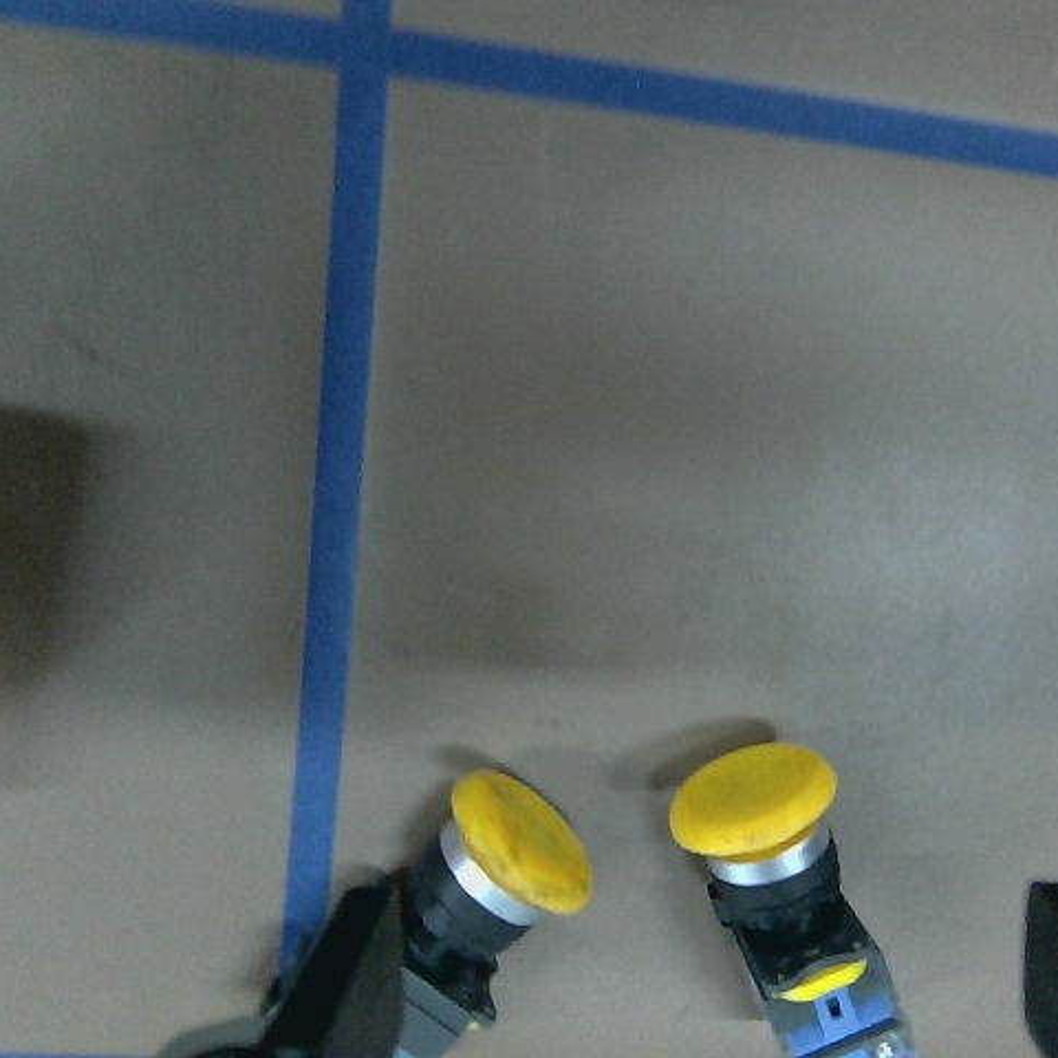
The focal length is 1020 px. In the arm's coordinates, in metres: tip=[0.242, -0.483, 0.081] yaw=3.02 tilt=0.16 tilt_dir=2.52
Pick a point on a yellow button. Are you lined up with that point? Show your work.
Yellow button: at (516, 836)
Spot straight below the gripper: (639, 711)
Offset right in the picture ≈ -0.030 m
Offset up in the picture ≈ -0.015 m
Picture right, in the arm's axes = (cos(yaw), sin(yaw)) = (cos(3.02), sin(3.02)) = (-0.993, 0.121)
Picture up, in the arm's axes = (-sin(yaw), cos(yaw)) = (-0.121, -0.993)
Move = offset right × picture right + offset up × picture up = -0.030 × (-0.993, 0.121) + (-0.015) × (-0.121, -0.993) = (0.032, 0.011) m
Goal = tip + move = (0.242, -0.483) + (0.032, 0.011) = (0.274, -0.472) m
Length of the move = √(0.032² + 0.011²) = 0.034 m
Lined up (within 0.02 m)? 0.034 ≥ 0.02, so no
